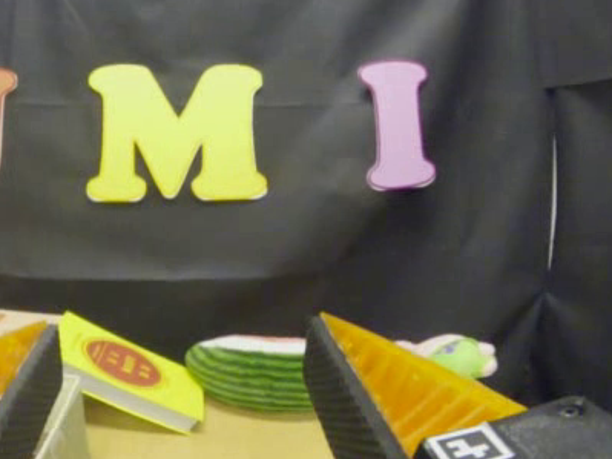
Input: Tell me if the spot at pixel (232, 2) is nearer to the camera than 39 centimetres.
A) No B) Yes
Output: A
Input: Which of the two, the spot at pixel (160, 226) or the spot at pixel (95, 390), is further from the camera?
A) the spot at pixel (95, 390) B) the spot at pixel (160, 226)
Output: B
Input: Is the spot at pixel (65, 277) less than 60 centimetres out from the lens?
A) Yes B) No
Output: B
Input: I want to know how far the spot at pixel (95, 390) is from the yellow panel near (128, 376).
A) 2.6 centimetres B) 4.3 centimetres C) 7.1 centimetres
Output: C
